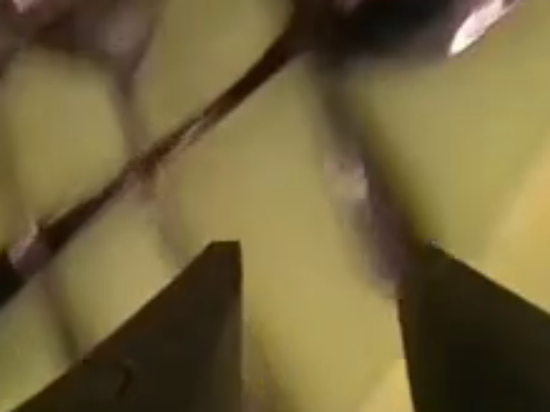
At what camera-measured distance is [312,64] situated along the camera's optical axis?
0.165 metres

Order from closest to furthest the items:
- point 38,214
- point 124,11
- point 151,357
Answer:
1. point 151,357
2. point 124,11
3. point 38,214

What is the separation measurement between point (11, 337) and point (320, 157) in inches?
3.51

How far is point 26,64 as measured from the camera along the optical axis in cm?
16.9

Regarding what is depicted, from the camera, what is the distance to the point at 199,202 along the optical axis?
183 mm

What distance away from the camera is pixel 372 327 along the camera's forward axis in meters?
0.196

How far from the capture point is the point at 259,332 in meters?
0.198

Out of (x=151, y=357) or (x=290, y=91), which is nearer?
(x=151, y=357)

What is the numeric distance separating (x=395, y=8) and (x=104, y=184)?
0.075 meters

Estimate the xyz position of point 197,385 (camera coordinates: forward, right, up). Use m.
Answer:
(0.068, -0.006, -0.015)

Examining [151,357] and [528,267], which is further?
[528,267]

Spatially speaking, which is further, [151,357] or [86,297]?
[86,297]

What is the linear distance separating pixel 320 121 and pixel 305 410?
7.6cm

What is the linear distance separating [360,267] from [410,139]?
0.108 ft

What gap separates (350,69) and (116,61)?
4.8 cm

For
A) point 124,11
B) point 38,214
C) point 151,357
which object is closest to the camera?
point 151,357

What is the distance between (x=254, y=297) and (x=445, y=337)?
0.356 feet

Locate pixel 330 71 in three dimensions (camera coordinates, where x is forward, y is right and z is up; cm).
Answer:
(16.5, 1.1, 2.8)

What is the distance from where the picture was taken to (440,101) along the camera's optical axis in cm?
17.1

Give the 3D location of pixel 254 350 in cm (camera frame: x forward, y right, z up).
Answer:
(20.0, -0.5, -3.4)

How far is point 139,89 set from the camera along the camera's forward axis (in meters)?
0.171

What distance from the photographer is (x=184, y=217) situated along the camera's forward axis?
0.185 m

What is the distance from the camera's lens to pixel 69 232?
0.187 m
